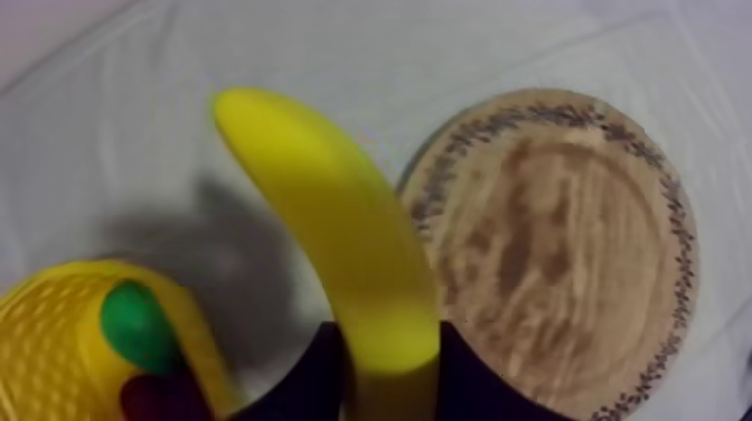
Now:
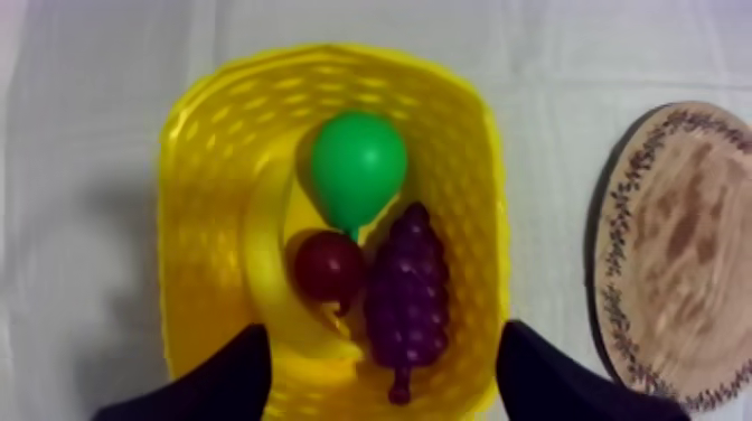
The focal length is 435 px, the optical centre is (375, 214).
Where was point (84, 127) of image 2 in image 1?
out of view
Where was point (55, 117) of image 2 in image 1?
out of view
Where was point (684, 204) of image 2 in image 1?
[507, 226]
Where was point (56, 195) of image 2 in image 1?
out of view
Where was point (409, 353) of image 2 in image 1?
out of view
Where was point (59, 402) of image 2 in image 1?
out of view
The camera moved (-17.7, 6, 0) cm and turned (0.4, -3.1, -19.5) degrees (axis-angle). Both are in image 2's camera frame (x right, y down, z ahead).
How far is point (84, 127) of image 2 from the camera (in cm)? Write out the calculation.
In image 1: out of view, so can't triangulate
Depth by eye ≈ 32.5 cm
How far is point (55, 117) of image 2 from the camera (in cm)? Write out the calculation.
In image 1: out of view, so can't triangulate
Depth by eye ≈ 32.4 cm
